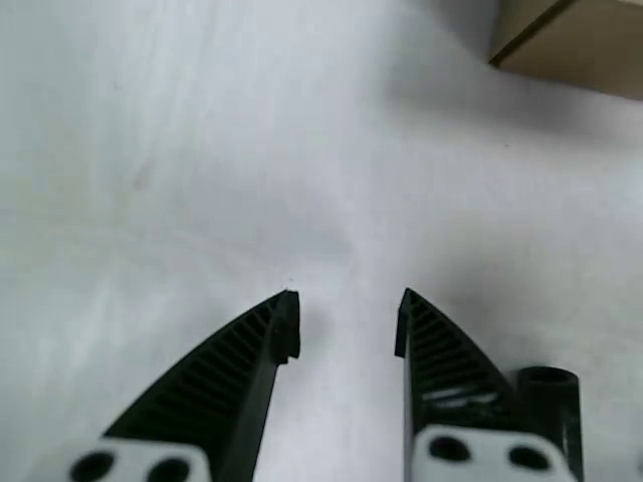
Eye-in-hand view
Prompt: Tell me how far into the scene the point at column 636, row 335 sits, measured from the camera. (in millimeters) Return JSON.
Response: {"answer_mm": 155}

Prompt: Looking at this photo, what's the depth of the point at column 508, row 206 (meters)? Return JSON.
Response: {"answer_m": 0.153}

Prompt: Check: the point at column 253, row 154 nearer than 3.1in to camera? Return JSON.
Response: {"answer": false}

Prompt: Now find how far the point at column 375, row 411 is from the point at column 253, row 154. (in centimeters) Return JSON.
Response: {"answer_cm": 9.5}

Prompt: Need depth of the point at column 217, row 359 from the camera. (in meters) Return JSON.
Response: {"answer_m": 0.101}

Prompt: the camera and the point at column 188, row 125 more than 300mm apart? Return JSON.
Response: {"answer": false}

